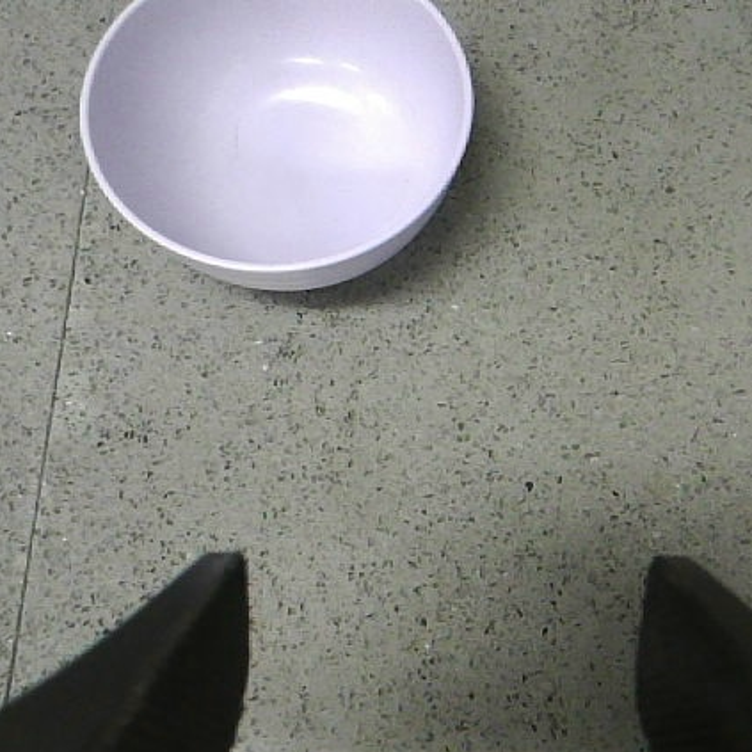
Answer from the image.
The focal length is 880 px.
The lateral move that lines the hand up with the glossy lavender-purple plastic bowl @ (278, 134) is 6.5 cm left.
The axial distance from the jaws to the glossy lavender-purple plastic bowl @ (278, 134) is 26.4 cm.
In the gripper's frame, the glossy lavender-purple plastic bowl @ (278, 134) sits relative to its pointing line, up or down, at 4.3 cm up.
